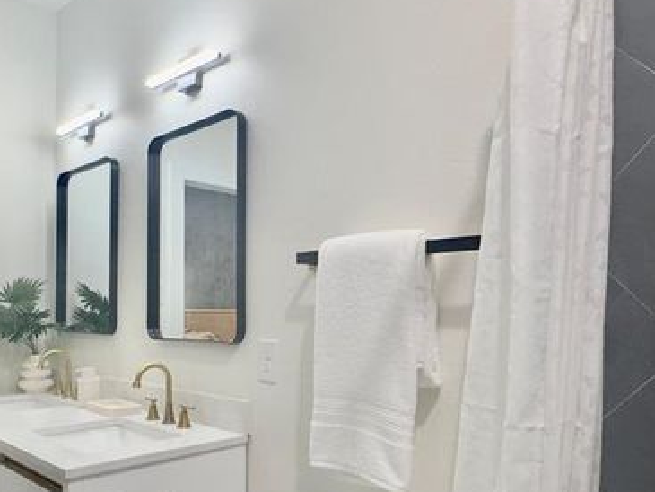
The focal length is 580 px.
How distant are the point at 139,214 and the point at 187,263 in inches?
16.4

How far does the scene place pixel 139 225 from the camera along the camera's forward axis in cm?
235

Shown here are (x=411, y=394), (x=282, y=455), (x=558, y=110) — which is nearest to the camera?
(x=558, y=110)

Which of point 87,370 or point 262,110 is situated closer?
point 262,110

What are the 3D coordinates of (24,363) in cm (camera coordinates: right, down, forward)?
(-143, 57, 271)

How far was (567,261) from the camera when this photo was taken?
39.0 inches

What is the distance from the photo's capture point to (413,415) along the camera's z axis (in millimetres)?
1210

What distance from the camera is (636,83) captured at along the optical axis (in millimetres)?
1125

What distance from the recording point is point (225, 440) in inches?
65.9

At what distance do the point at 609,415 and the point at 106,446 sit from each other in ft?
4.86

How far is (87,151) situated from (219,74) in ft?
3.33

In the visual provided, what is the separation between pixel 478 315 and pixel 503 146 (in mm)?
301

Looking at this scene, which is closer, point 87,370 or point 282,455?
point 282,455

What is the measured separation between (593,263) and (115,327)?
1944 mm

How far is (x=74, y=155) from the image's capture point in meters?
2.78

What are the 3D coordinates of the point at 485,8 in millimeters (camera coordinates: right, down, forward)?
(342, -504, 1333)

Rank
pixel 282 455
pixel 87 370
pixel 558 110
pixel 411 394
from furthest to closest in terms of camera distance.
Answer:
pixel 87 370 → pixel 282 455 → pixel 411 394 → pixel 558 110

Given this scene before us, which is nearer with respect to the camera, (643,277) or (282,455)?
(643,277)

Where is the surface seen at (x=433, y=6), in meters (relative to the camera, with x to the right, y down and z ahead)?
(0.25, -0.54, 1.43)

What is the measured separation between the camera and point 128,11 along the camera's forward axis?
8.21ft

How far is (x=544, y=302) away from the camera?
0.95 m

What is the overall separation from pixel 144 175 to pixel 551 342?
5.89 ft

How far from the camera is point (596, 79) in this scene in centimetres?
107
